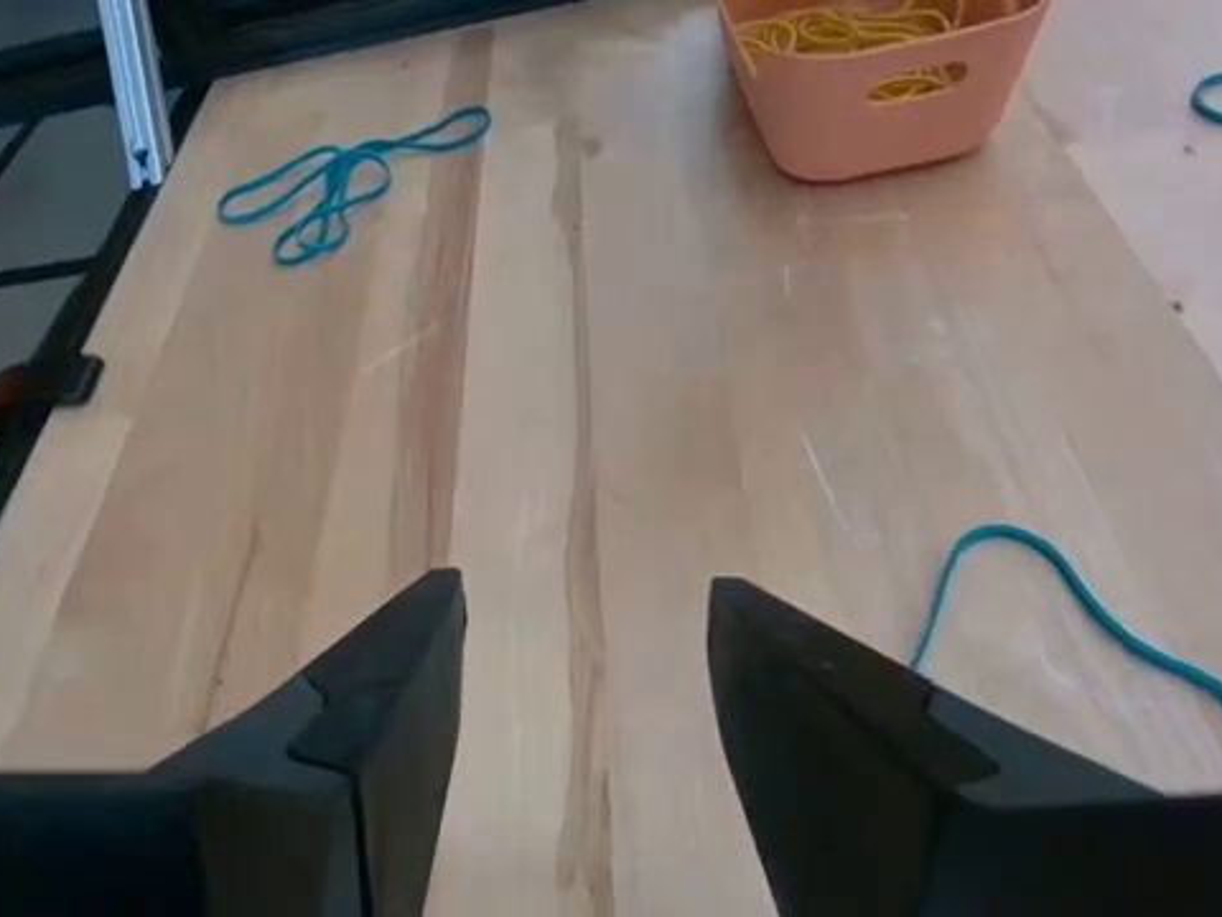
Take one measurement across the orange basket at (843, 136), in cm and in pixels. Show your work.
Real span ≈ 9.6 cm
Edge pixels: (742, 90), (1011, 90)
Span in pixels = 1011 − 742 = 269 px
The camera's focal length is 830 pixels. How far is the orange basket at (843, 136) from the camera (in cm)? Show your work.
Distance = focal length × real span / span in pixels = 830 × 9.6 / 269 = 29.6 cm
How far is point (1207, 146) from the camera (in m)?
0.300
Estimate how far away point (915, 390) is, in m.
0.263
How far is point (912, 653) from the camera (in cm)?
21.3
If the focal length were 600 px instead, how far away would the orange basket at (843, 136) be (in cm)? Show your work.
Distance = focal length × real span / span in pixels = 600 × 9.6 / 269 = 21.4 cm
